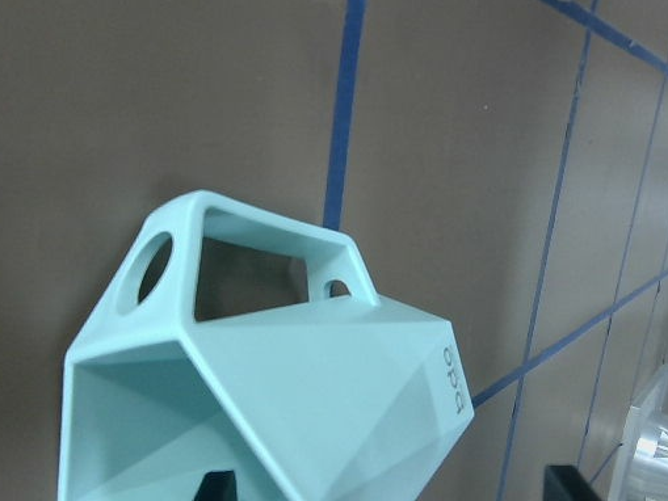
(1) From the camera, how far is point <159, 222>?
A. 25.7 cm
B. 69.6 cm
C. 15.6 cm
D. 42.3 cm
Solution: C.
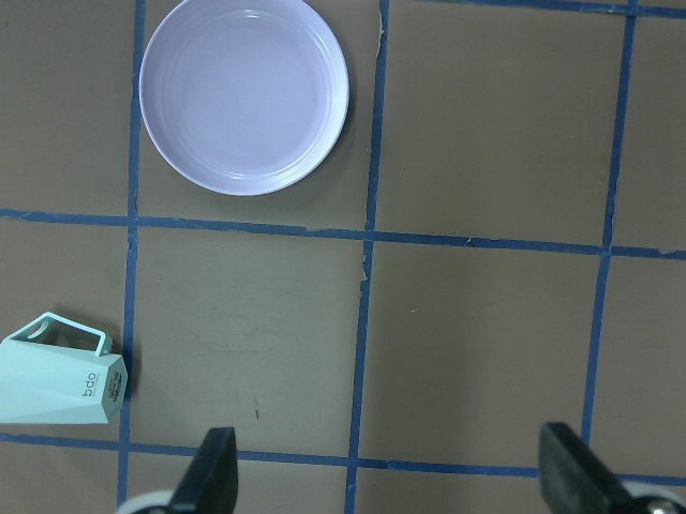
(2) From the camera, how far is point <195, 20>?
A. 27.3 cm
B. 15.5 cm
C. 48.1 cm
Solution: C.
